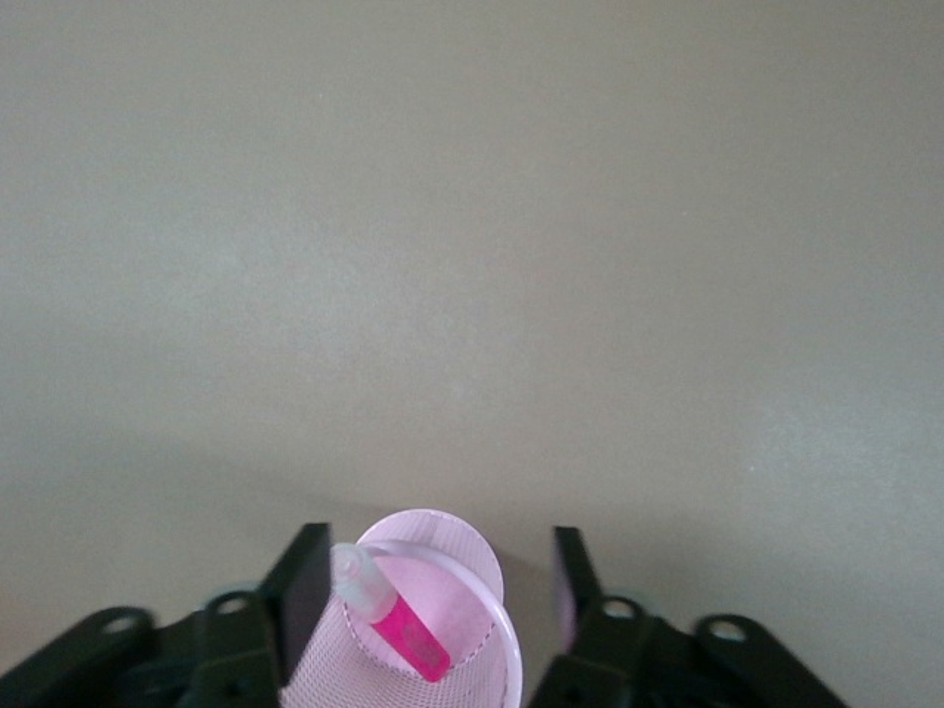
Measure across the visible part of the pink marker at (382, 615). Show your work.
Actual span ≈ 1.5 cm
Edges: (371, 625), (403, 599)
Span in pixels = √((403 − 371)² + (625 − 599)²) = 41 px
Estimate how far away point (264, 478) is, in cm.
29.3
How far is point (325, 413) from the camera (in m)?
0.296
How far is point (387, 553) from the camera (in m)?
0.195
